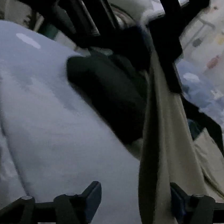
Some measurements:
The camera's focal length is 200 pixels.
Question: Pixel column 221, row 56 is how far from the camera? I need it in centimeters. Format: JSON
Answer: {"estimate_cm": 135.4}

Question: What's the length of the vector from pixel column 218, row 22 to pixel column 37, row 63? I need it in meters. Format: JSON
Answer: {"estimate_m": 1.602}

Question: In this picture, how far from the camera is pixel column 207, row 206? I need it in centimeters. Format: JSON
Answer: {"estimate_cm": 7.3}

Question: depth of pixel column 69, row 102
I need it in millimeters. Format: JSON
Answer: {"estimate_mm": 350}

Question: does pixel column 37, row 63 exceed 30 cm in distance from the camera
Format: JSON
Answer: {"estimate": true}

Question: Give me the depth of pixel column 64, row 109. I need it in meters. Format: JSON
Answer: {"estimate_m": 0.317}

